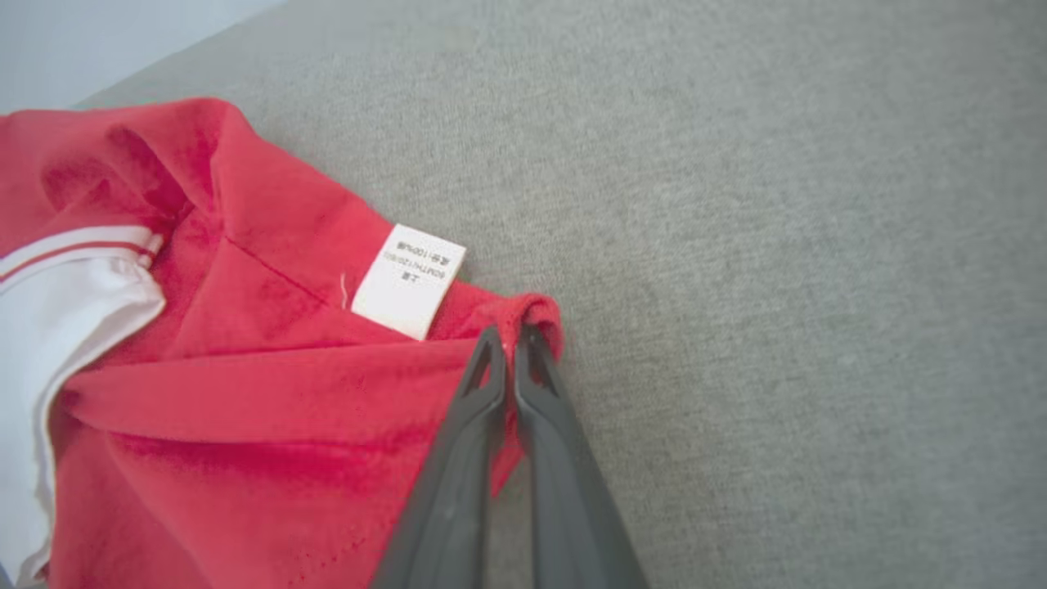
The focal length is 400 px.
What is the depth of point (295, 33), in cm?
24.7
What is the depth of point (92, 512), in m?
0.134
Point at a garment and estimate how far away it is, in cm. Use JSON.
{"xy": [245, 369], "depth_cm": 12.7}
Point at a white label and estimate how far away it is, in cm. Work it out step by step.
Position in the image: (409, 280)
Endpoints: (385, 325), (431, 235)
Size in pixels = √((431 − 385)² + (325 − 235)²) = 101 px
True size ≈ 3.6 cm
Distance = focal length × true size / size in pixels = 400 × 3.6 / 101 = 14.3 cm
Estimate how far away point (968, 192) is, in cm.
11.2
